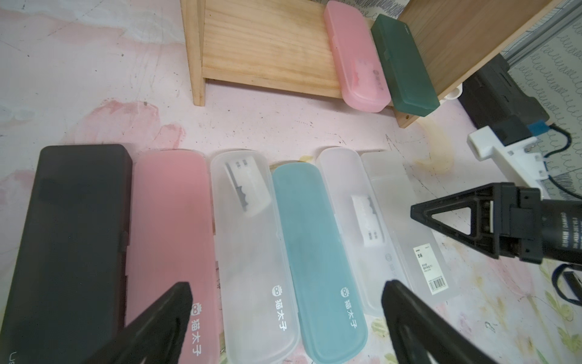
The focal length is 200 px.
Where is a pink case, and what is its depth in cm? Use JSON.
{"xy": [358, 67], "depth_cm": 30.7}
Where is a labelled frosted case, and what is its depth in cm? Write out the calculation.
Position in the image: (259, 305)
Edges: (218, 260), (286, 253)
Size in pixels = √((286 - 218)² + (260 - 253)²) = 68 px
Physical size ≈ 7.7 cm
Distance from the camera = focal length × physical size / size in pixels = 200 × 7.7 / 68 = 22.6 cm
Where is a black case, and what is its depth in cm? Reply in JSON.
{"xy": [65, 306], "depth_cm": 16.5}
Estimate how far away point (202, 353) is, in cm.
18.0
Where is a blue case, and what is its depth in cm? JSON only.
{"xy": [332, 321], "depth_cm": 22.6}
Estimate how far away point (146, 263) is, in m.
0.193
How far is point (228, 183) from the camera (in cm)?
25.1
